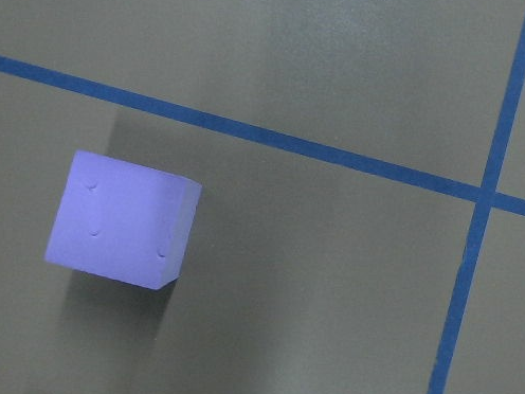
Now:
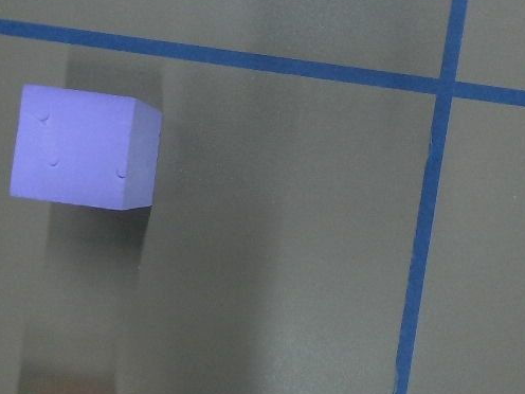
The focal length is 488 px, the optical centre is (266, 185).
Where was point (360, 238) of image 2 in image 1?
[385, 337]
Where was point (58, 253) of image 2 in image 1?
[75, 314]
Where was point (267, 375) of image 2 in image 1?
out of view
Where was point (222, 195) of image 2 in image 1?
[251, 275]
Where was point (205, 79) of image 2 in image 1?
[249, 158]
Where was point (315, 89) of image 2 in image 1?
[357, 181]
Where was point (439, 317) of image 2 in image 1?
out of view
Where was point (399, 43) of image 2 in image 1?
[444, 147]
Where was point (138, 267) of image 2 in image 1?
[155, 339]
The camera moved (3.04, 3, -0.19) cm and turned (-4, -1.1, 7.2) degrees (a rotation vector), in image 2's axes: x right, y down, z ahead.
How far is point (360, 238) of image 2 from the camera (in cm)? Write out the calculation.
Match in image 1: (385, 337)
Lens distortion: small
Without the rotation = (385, 337) rotated by (4, 1.1, -7.2) degrees = (409, 285)
Disparity in x = 409 - 360 = 49 px
Pixels from centre = 409 - 266 = 143 px
Depth = (focal length * move right - pixels from centre * move ahead) / disparity = (488 * 3.04 - 143 * (-0.19)) / 49 = (1483.52 - (-27.17)) / 49 = 1510.69 / 49 = 30.8 cm
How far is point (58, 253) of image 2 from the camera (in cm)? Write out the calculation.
Match in image 1: (75, 314)
Lens distortion: small
Without the rotation = (75, 314) rotated by (4, 1.1, -7.2) degrees = (104, 299)
Disparity in x = 104 - 58 = 46 px
Pixels from centre = 104 - 266 = -162 px
Depth = (focal length * move right - pixels from centre * move ahead) / disparity = (488 * 3.04 - (-162) * (-0.19)) / 46 = (1483.52 - 30.78) / 46 = 1452.74 / 46 = 31.6 cm
